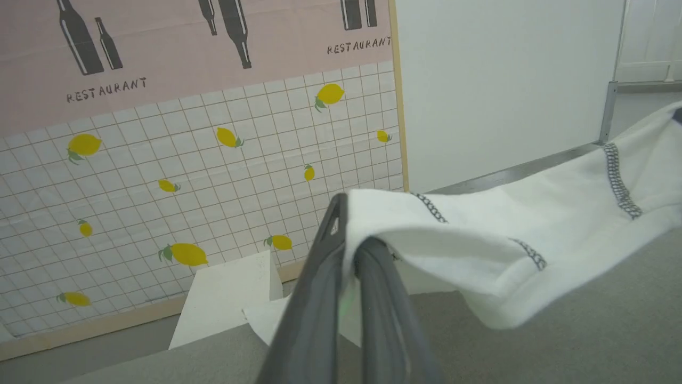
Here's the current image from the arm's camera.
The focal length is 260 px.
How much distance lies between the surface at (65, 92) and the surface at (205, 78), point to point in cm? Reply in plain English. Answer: From the surface at (65, 92) to the surface at (205, 78) it is 30.0 cm.
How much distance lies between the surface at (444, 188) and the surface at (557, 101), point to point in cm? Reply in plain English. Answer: From the surface at (444, 188) to the surface at (557, 101) it is 62.3 cm.
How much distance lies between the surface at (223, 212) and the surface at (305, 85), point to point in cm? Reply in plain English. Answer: From the surface at (223, 212) to the surface at (305, 85) it is 41.7 cm.
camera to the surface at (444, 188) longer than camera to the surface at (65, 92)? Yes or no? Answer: Yes.
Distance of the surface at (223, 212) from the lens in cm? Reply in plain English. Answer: From the viewpoint of this photo, the surface at (223, 212) is 74.1 cm away.
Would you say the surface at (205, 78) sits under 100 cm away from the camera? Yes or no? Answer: Yes.
